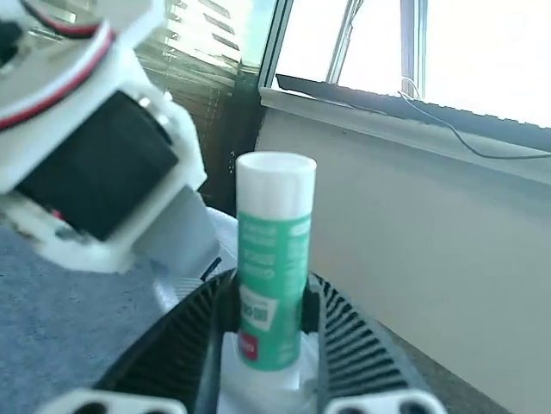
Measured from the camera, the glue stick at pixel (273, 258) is 11 centimetres away.
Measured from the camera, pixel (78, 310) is 37 centimetres away.
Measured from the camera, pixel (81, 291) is 41 centimetres away.
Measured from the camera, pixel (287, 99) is 75 centimetres away.
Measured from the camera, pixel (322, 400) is 8 centimetres away.
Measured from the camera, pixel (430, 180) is 55 centimetres away.
